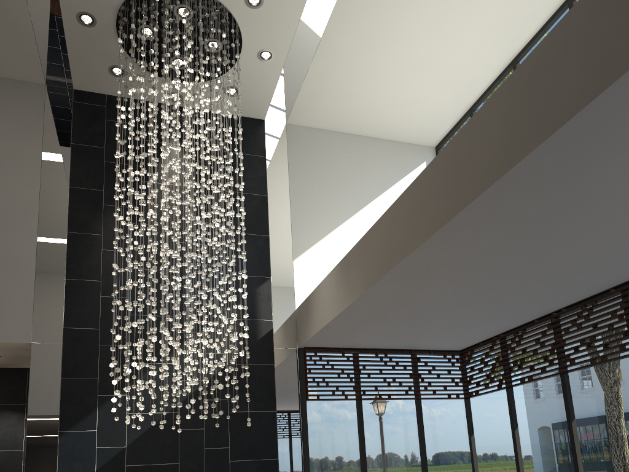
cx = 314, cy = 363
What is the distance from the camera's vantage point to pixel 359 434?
6.48m

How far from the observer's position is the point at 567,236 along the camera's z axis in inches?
145

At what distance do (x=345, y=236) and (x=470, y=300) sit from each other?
8.47 ft

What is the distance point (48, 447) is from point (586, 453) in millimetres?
5404

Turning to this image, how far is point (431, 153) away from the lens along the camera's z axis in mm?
7840

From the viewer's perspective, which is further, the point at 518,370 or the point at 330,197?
the point at 330,197

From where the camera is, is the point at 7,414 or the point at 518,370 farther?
the point at 7,414

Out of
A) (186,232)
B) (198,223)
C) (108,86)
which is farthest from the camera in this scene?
(108,86)

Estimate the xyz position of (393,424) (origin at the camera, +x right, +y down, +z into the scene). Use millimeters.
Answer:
(999, 780, 6701)

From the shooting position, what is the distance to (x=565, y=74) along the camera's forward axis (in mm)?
2454

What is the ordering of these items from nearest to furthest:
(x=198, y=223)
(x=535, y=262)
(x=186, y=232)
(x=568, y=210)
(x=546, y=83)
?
(x=546, y=83), (x=568, y=210), (x=535, y=262), (x=186, y=232), (x=198, y=223)

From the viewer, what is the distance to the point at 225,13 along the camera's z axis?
17.7ft

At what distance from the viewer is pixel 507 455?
6312mm

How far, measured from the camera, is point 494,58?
6219 millimetres

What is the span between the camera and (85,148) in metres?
6.22

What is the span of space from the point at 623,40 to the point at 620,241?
6.48 ft

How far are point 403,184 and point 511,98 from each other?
4.90 m

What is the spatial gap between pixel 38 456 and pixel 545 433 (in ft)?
17.4

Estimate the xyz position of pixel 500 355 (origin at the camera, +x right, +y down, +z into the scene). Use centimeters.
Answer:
(227, -9, 644)

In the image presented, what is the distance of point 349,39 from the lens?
5828 millimetres

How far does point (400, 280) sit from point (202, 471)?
10.1 feet

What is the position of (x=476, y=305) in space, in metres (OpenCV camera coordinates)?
(1.58, -0.56, 5.17)
